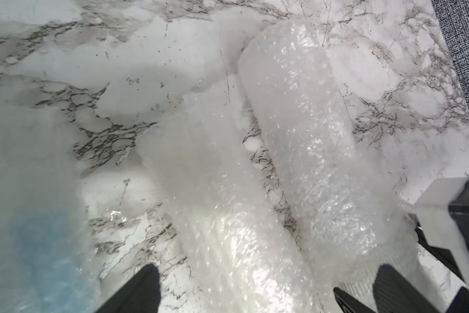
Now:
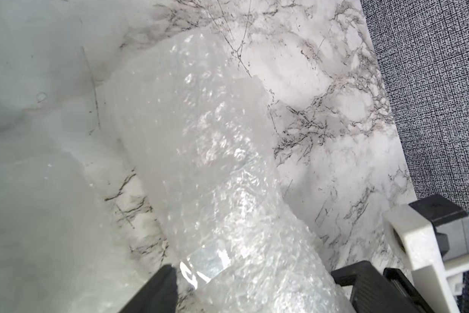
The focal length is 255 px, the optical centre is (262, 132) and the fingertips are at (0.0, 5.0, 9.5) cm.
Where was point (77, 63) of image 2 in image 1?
[218, 61]
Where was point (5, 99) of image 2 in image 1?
[184, 81]
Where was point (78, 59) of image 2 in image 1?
[219, 58]
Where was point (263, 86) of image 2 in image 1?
[339, 80]
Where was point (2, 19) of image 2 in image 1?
[182, 34]
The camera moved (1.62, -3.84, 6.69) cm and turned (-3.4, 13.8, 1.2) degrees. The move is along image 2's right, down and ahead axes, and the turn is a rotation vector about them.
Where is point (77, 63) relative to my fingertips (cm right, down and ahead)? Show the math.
Same point in image 1: (218, 61)
Lens distortion: small
With the camera's turn undone = (218, 61) rotated by (3.4, -13.8, -1.2) degrees = (147, 40)
Parallax in x = 147 - 77 = 70 px
Pixels from centre = 147 - 262 = -115 px
Depth = (focal length · move right - pixels from centre · move ahead) / parallax = (255 · 1.62 - (-115) · 6.69) / 70 = (413.1 - (-769.35)) / 70 = 1182.45 / 70 = 16.9 cm
Right of the camera ≈ -12.3 cm
Down from the camera ≈ -4.3 cm
From the fingertips = (right, down, depth) - fingertips = (-12.3, -4.3, 16.9) - (0.0, 5.0, 9.5) = (-12.3, -9.3, 7.4) cm
If I closed now, would that point be between the fingertips? no
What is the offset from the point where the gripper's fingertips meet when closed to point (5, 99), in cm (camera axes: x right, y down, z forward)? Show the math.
Same point in image 1: (184, 81)
Lens distortion: small
With the camera's turn undone = (184, 81) rotated by (3.4, -13.8, -1.2) degrees = (107, 61)
Parallax in x = 107 - 5 = 102 px
Pixels from centre = 107 - 262 = -155 px
Depth = (focal length · move right - pixels from centre · move ahead) / parallax = (255 · 1.62 - (-155) · 6.69) / 102 = (413.1 - (-1036.95)) / 102 = 1450.05 / 102 = 14.2 cm
Right of the camera ≈ -14.4 cm
Down from the camera ≈ -1.7 cm
From the fingertips = (right, down, depth) - fingertips = (-14.4, -1.7, 14.2) - (0.0, 5.0, 9.5) = (-14.4, -6.7, 4.7) cm
If I closed now, would that point be between the fingertips? no
